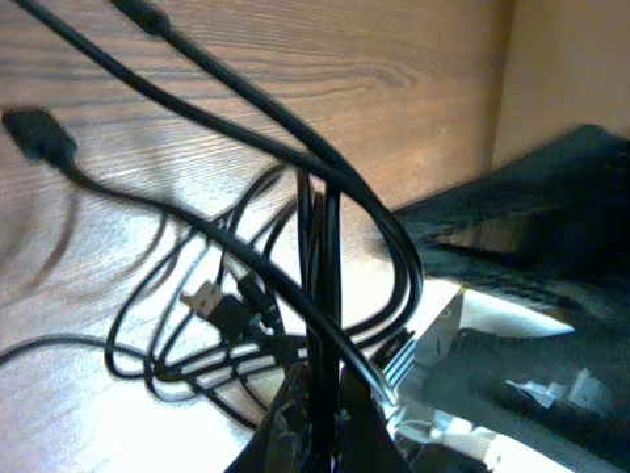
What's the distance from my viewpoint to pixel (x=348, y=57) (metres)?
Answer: 0.337 m
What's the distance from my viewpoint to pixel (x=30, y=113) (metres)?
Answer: 0.175 m
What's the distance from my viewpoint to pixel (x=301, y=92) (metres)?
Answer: 0.301 m
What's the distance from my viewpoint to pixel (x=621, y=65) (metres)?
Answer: 0.625 m
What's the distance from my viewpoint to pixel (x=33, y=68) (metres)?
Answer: 0.172 m
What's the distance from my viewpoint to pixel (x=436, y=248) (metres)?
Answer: 0.141 m
